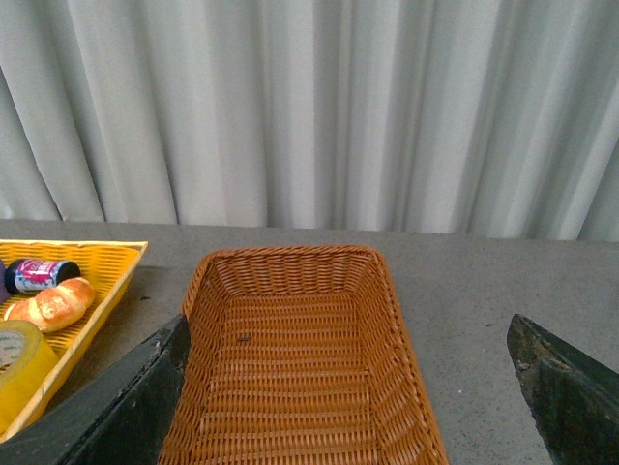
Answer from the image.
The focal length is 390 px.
The camera sees point (441, 22) at a depth of 56.7 cm.
The camera sees point (213, 121) at a depth of 62.7 cm.
The camera sees point (329, 419) at a depth of 37.4 cm.
The camera sees point (219, 214) at a depth of 73.0 cm.
The camera sees point (207, 27) at a depth of 54.5 cm.
